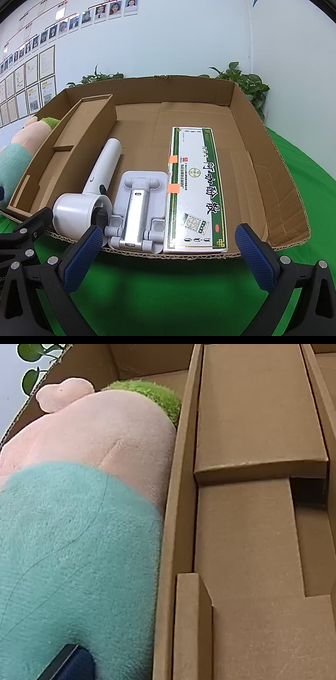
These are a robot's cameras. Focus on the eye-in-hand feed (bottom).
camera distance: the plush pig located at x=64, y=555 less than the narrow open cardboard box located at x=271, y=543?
yes
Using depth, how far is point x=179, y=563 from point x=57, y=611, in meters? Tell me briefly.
In the real scene, point x=179, y=563 and point x=57, y=611 are separated by 0.055 meters, point to point.
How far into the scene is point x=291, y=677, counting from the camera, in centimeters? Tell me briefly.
From the lens, point x=291, y=677 is about 12.8 centimeters away.
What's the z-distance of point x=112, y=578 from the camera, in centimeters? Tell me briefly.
Point x=112, y=578 has a depth from the camera of 13.2 centimeters.
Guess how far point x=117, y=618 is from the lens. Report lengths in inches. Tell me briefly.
Point x=117, y=618 has a depth from the camera of 5.0 inches.
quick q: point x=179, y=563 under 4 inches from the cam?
no
